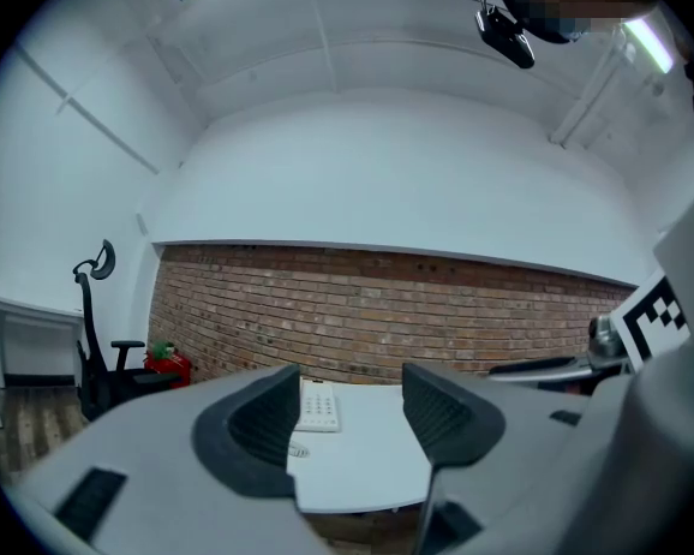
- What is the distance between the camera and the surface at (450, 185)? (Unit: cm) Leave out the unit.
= 89.1
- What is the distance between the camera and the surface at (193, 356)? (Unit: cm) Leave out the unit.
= 103.0
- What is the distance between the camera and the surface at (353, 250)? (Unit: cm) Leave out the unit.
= 103.5
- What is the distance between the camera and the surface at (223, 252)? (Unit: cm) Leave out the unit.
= 118.2
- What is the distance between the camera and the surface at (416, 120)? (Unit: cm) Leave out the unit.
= 104.7
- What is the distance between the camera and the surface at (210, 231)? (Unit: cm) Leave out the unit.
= 107.2
